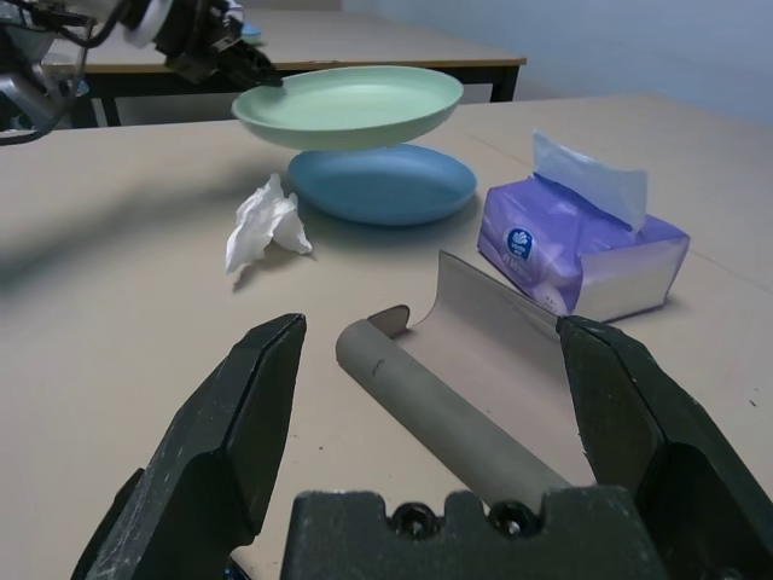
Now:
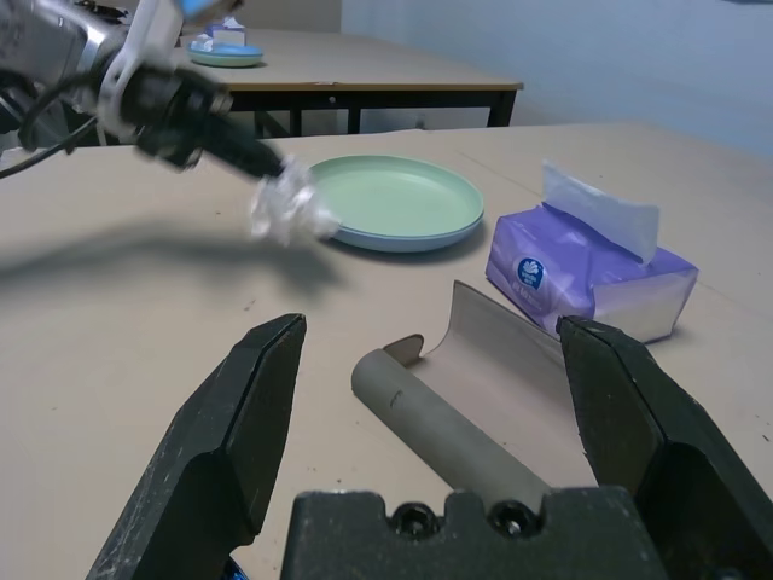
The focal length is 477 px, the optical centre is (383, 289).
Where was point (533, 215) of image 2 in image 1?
[524, 186]
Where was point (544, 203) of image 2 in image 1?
[535, 174]
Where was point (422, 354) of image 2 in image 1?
[408, 326]
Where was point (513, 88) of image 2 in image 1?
[516, 64]
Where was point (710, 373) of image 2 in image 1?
[702, 343]
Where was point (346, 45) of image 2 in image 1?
[345, 23]
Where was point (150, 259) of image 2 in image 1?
[139, 236]
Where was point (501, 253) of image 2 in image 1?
[492, 225]
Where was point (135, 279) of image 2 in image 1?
[124, 256]
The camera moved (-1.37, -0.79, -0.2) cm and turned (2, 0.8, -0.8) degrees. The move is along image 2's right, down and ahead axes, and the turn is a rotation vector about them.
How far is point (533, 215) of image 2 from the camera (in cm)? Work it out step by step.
Same point in image 1: (524, 186)
Lens distortion: small
With the camera's turn undone = (524, 186) rotated by (-2, -0.8, 0.8) degrees = (517, 206)
Disparity in x = 517 − 533 = -16 px
Pixels from centre = 517 − 383 = 134 px
Depth = (focal length × move right − pixels from centre × move ahead) / disparity = (477 × (-1.37) − 134 × (-0.2)) / (-16) = (-653.49 − (-26.8)) / (-16) = -626.69 / (-16) = 39.2 cm
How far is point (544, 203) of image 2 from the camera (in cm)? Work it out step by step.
Same point in image 1: (535, 174)
Lens distortion: small
With the camera's turn undone = (535, 174) rotated by (-2, -0.8, 0.8) degrees = (528, 194)
Disparity in x = 528 − 544 = -16 px
Pixels from centre = 528 − 383 = 145 px
Depth = (focal length × move right − pixels from centre × move ahead) / disparity = (477 × (-1.37) − 145 × (-0.2)) / (-16) = (-653.49 − (-29)) / (-16) = -624.49 / (-16) = 39.0 cm
